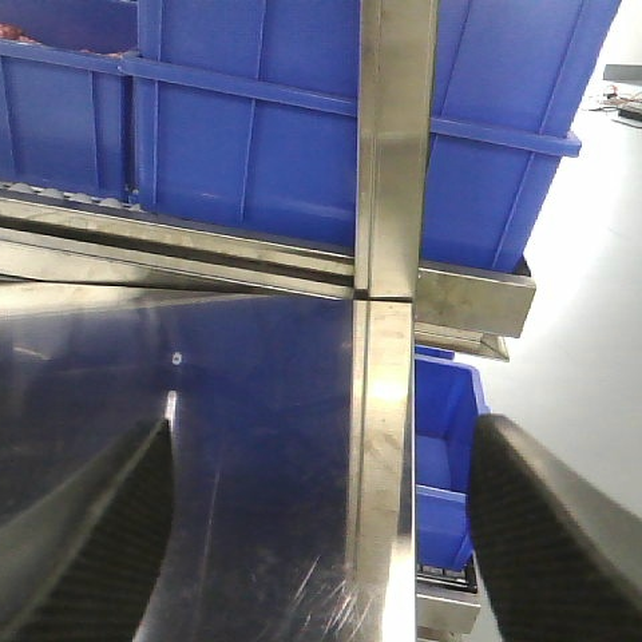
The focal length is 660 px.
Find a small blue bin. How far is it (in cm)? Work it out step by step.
Position in the image: (450, 401)
Opposite edges: (451, 361), (451, 569)
Apparent size = 569 - 361 = 208 px
Physical size: about 40.3 cm
Distance = focal length * physical size / apparent size = 660 * 40.3 / 208 = 127.9 cm
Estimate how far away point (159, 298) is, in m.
0.684
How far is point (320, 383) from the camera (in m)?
0.562
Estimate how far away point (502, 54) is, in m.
0.647
